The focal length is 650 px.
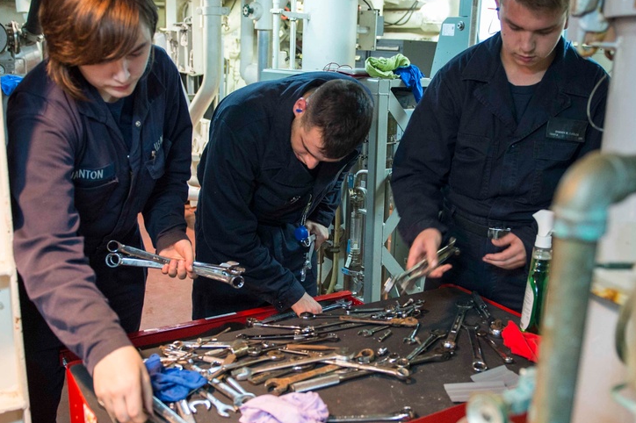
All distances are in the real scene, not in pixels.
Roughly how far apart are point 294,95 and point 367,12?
10.9 feet

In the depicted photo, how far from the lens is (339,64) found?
315cm

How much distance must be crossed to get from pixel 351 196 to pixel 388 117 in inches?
14.0

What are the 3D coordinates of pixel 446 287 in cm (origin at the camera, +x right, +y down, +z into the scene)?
(34, 20, 170)

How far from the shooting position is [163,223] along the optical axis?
1.66 m

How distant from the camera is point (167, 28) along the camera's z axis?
6.84 m

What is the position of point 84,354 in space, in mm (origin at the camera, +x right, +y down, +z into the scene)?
(-387, 238, 1095)

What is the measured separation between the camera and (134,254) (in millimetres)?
1531

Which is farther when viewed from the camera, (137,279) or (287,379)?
(137,279)

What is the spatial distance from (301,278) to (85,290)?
108cm

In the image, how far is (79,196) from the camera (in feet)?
4.54

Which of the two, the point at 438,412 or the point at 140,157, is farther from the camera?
the point at 140,157

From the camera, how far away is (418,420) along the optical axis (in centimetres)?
105

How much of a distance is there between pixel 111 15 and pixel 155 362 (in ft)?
2.05

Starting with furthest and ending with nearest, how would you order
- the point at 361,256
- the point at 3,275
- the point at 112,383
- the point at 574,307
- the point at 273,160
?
the point at 361,256 > the point at 273,160 > the point at 3,275 > the point at 112,383 > the point at 574,307

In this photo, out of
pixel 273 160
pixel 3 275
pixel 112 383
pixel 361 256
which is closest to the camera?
pixel 112 383

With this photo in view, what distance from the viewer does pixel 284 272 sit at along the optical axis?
1694 mm

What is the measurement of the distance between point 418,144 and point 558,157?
0.36 meters

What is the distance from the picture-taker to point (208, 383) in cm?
117

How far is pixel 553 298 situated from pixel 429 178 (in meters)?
1.30

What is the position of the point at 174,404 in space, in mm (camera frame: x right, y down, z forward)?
(-242, 326, 1111)

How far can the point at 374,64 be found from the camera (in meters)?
2.62
